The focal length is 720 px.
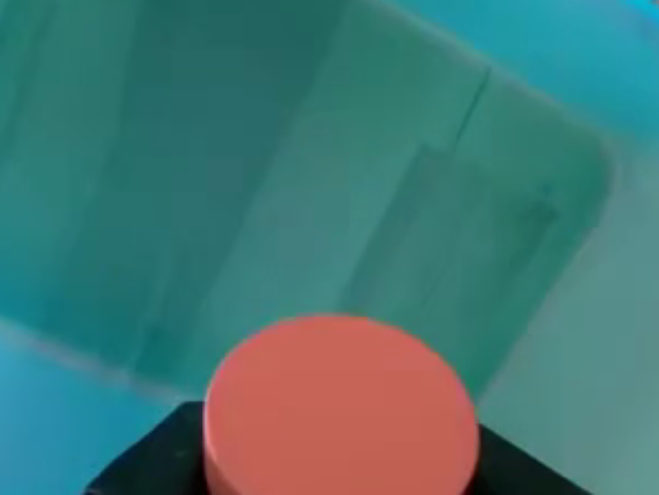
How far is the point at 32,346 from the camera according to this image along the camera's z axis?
0.172m

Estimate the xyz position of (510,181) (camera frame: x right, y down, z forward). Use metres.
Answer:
(0.046, -0.016, 0.194)

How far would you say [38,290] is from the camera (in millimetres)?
170

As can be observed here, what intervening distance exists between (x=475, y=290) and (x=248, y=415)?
13.1 centimetres

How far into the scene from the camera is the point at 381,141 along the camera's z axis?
18.3cm

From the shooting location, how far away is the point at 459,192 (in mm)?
192

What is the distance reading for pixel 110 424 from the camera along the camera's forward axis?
178 millimetres

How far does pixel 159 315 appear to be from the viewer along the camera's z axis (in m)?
0.180

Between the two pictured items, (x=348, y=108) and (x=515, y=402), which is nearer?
(x=348, y=108)

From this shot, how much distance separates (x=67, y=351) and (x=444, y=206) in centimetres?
10.3

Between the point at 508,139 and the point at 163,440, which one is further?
the point at 508,139

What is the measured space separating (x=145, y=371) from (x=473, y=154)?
0.100 meters

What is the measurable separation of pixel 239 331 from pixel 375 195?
49 mm

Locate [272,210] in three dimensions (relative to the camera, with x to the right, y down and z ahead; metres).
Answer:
(-0.015, -0.009, 0.181)

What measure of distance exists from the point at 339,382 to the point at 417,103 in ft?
0.369

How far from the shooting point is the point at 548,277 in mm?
204

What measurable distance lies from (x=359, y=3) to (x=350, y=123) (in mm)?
27

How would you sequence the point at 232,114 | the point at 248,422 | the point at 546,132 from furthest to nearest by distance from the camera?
1. the point at 546,132
2. the point at 232,114
3. the point at 248,422

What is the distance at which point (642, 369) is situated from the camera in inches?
6.80

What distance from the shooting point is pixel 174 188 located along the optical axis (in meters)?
0.173

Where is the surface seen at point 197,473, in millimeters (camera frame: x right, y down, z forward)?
(-15, 26, 80)

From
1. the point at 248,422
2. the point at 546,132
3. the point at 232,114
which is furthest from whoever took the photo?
the point at 546,132

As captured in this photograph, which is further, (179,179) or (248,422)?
(179,179)
